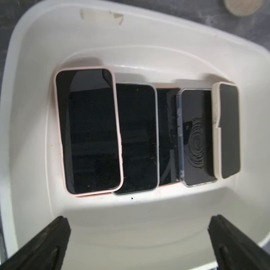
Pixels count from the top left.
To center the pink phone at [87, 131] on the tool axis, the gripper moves six centimetres left and one centimetre up.
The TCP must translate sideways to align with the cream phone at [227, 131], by fifteen centimetres right.
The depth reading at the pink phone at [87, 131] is nineteen centimetres.
